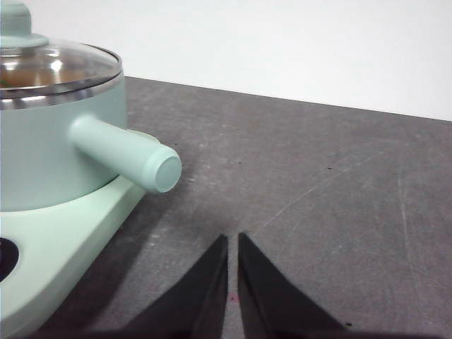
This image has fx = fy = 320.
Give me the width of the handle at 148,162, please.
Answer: Approx. 0.028m.
